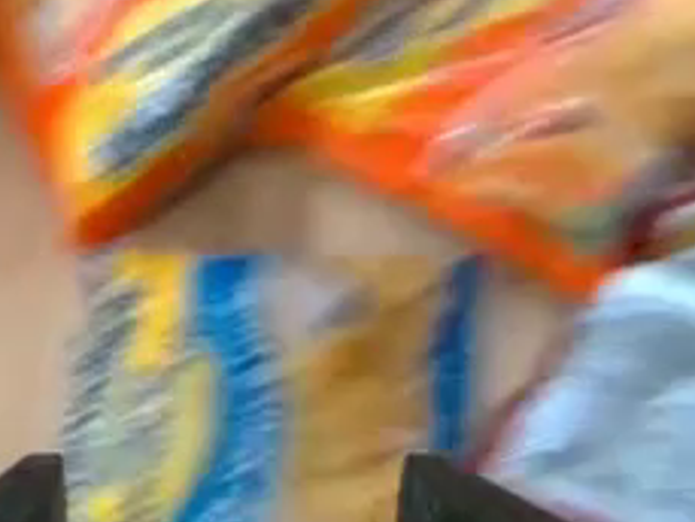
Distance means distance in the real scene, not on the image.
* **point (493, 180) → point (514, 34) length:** 4.2 centimeters
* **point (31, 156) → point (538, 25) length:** 17.1 centimeters
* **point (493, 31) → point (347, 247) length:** 7.4 centimeters
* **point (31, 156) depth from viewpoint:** 33.8 centimeters
